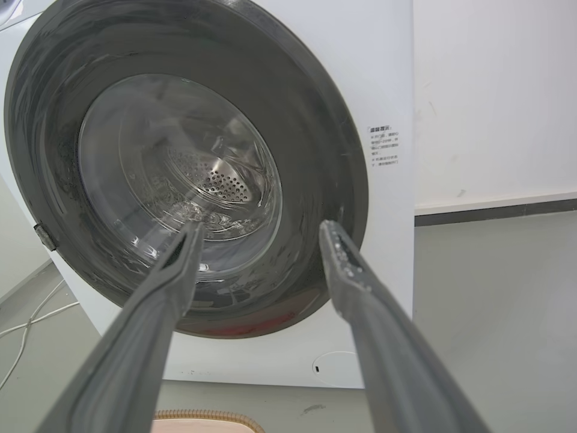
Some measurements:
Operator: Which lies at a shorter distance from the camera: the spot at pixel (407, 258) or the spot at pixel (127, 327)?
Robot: The spot at pixel (127, 327)
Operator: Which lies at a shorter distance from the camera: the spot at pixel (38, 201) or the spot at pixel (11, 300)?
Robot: The spot at pixel (38, 201)
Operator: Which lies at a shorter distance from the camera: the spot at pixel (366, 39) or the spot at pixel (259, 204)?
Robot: The spot at pixel (366, 39)
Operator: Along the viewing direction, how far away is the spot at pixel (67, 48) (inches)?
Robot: 11.9 inches
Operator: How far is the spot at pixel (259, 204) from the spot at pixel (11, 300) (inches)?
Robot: 51.0 inches
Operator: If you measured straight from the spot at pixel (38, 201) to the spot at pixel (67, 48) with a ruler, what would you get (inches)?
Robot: 9.6 inches
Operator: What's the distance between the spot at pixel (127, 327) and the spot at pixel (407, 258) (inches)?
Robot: 16.1 inches
